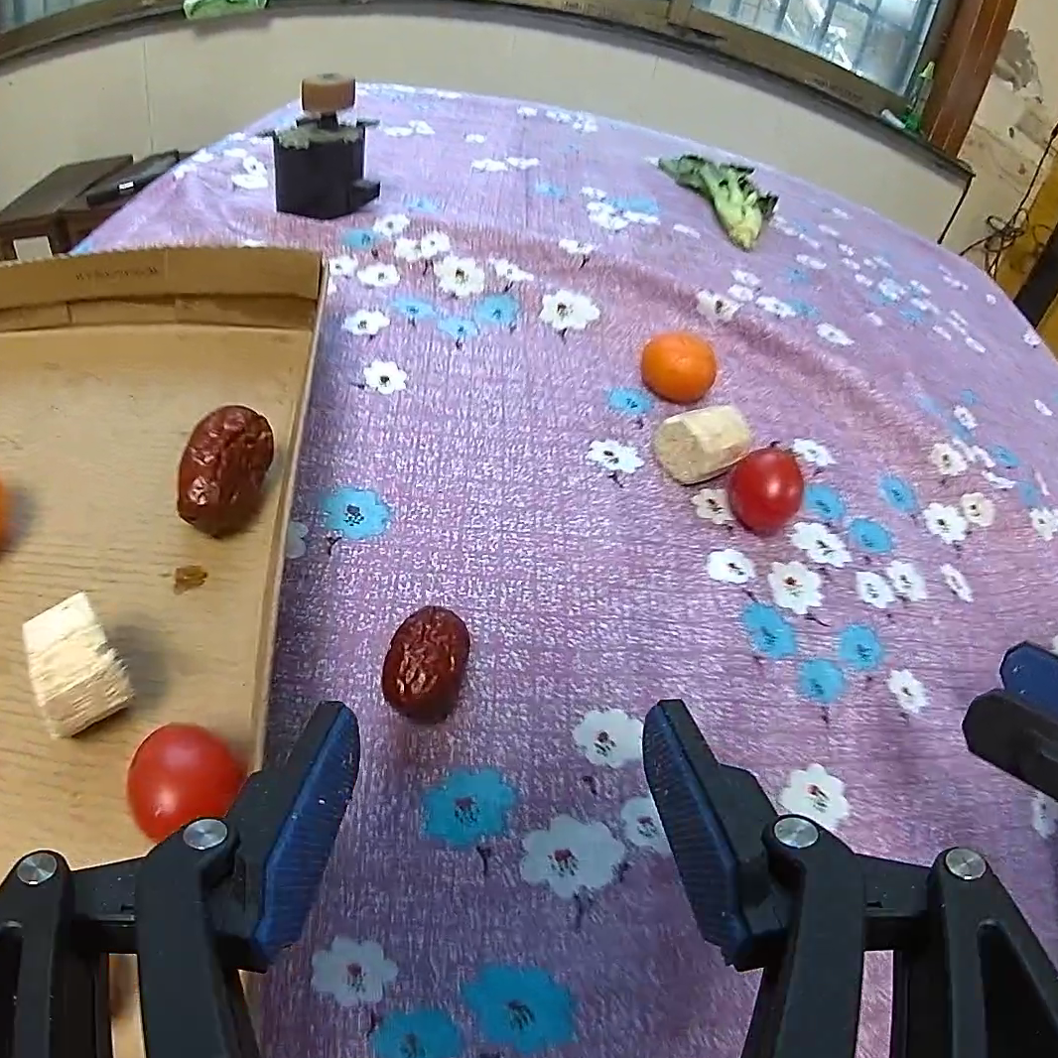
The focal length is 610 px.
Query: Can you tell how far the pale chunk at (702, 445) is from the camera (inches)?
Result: Approximately 8.4 inches.
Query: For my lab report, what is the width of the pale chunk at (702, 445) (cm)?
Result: 2.7 centimeters wide.
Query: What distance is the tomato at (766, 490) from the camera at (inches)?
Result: Looks like 8.1 inches.
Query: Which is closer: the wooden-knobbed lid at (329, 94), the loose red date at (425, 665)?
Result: The nearer one is the loose red date.
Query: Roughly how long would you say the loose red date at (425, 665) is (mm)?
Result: Roughly 31 millimeters at its longest.
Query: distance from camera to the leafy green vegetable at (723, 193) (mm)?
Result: Roughly 420 millimeters.
